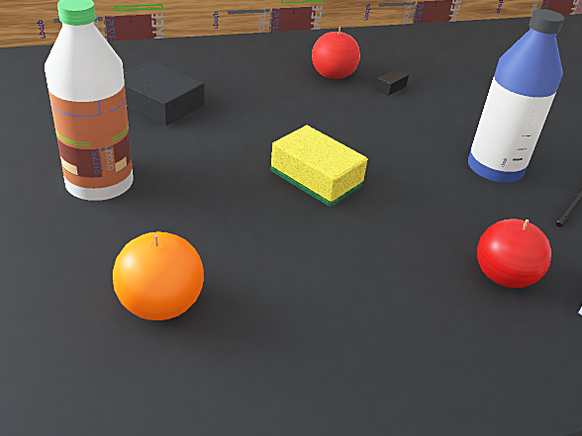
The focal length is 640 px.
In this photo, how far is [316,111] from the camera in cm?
81.1

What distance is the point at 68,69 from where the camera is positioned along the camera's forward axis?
21.83 inches

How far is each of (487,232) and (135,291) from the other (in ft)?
1.030

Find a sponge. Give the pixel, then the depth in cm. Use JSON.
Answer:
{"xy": [318, 165], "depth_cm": 65.3}

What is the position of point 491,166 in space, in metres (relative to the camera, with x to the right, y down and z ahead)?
(0.223, -0.057, 0.715)

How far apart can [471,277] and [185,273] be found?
271 millimetres

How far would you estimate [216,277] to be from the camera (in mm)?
571

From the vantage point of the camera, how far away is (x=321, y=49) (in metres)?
0.846

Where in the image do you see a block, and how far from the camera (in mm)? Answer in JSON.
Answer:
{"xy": [391, 82], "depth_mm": 849}

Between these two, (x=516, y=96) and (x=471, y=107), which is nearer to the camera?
(x=516, y=96)

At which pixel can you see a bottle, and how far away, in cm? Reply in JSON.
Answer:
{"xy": [519, 101], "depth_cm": 66.0}

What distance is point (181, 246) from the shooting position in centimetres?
50.7

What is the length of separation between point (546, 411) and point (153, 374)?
0.301 m

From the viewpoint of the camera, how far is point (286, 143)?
67.9 cm

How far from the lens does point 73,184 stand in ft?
2.075

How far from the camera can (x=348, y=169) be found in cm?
65.3

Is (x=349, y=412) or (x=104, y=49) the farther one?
(x=104, y=49)

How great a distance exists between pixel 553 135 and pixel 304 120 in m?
0.316

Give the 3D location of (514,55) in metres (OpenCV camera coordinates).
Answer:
(0.226, -0.164, 0.652)
